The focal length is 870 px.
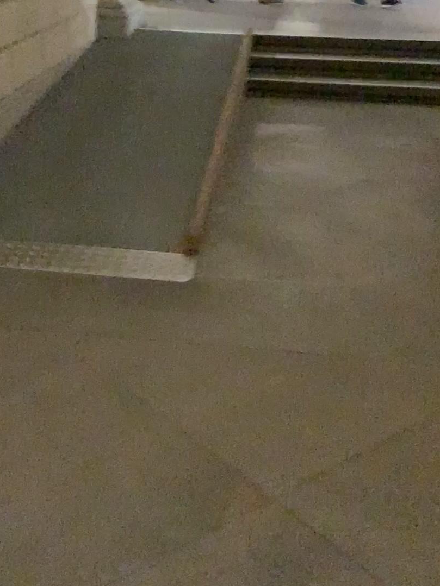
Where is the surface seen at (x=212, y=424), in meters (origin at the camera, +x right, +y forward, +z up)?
(-0.02, 2.67, -0.39)

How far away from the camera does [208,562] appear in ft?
7.04

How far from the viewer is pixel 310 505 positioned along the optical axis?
2.35m

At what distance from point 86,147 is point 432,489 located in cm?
304

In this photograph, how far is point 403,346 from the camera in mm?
3177

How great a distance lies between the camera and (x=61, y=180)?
4.44 m

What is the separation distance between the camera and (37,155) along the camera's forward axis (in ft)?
15.4

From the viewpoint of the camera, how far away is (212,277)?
143 inches

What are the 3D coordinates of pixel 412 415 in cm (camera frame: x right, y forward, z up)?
(59, 277, -37)

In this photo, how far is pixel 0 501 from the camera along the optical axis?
2.30 metres

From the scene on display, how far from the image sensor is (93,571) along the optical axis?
82.6 inches

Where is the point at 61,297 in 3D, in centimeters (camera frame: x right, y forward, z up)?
(-62, 339, -2)

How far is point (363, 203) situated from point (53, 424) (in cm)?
243

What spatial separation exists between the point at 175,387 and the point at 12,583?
94 centimetres

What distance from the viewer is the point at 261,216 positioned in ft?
14.1
